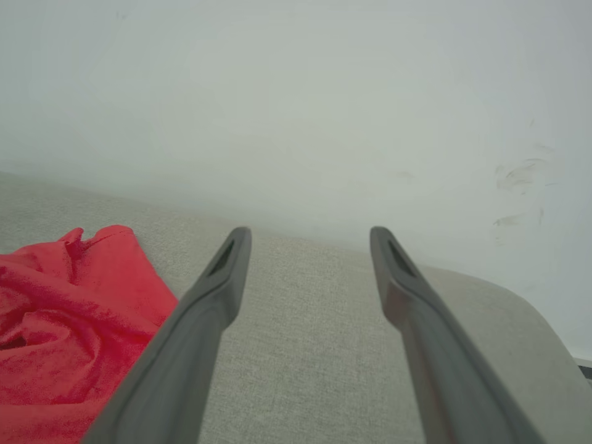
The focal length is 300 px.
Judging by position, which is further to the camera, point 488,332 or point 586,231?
point 586,231

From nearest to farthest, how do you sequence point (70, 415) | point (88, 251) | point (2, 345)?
point (70, 415)
point (2, 345)
point (88, 251)

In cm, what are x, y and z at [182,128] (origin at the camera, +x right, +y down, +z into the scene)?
(-22.2, -18.4, 59.4)

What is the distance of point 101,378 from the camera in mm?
222

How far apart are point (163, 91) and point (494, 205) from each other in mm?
652

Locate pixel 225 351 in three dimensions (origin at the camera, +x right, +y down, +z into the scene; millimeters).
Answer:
(-62, 112, 264)

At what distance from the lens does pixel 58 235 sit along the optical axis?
36.6 centimetres

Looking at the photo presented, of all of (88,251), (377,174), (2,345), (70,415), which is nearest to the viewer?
(70,415)

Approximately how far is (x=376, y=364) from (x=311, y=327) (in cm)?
6.9

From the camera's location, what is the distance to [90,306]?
0.791ft

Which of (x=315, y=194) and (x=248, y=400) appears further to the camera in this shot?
(x=315, y=194)

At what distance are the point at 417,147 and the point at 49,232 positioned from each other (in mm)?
552

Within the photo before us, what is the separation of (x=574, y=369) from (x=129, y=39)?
81.2 centimetres

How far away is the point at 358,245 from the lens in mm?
638

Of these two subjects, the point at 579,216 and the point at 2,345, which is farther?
the point at 579,216

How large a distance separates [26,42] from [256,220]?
0.57 m

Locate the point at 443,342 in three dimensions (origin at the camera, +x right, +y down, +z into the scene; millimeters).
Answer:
(33, 27, 65)

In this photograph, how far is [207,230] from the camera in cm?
42.9

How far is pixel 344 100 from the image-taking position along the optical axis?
0.51m

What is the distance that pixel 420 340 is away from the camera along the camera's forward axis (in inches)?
2.70

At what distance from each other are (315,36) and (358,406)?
19.72 inches

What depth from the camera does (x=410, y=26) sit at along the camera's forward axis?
43.6 centimetres

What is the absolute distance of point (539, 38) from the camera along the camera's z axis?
1.328 ft
